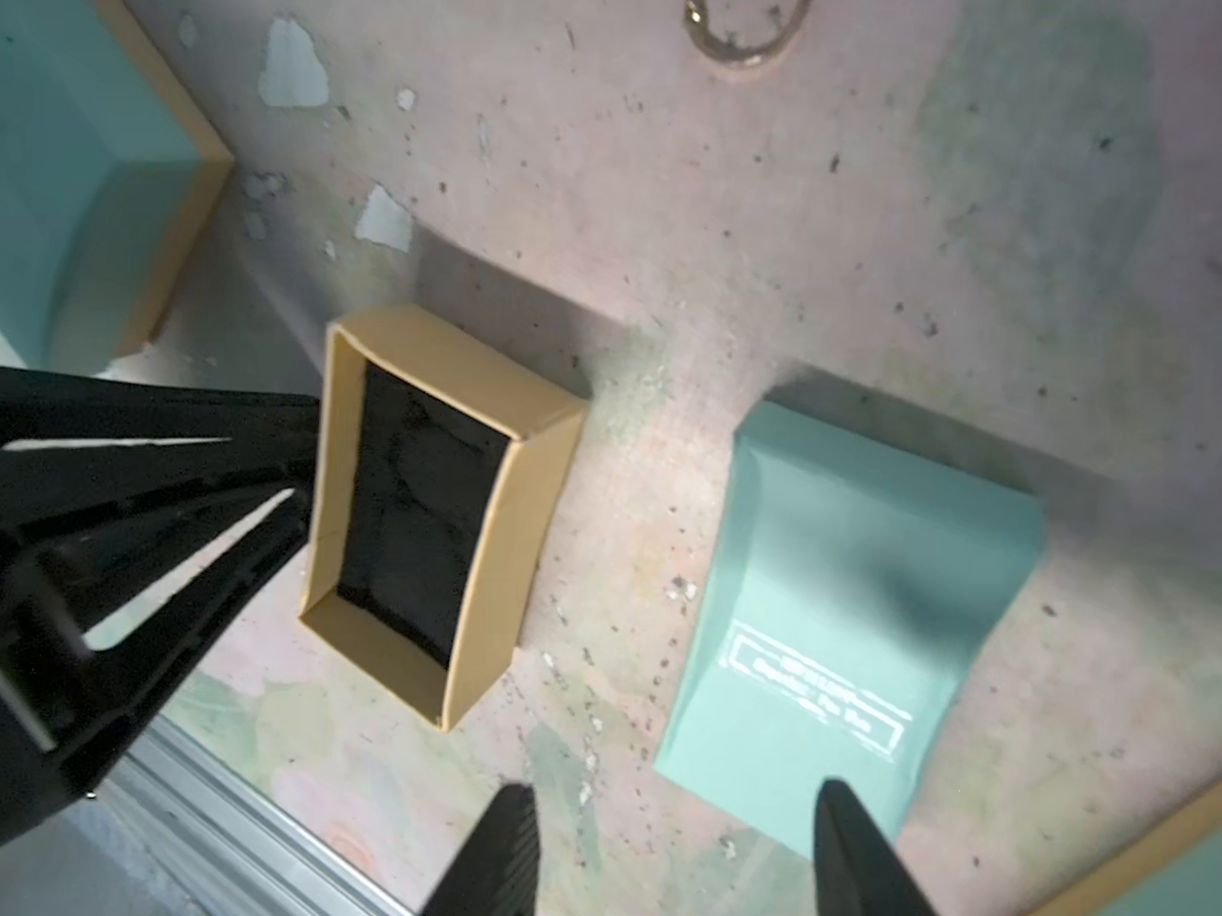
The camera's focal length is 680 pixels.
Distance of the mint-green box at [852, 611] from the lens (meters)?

approx. 0.118 m

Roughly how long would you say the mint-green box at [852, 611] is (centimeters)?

approx. 8.0 cm

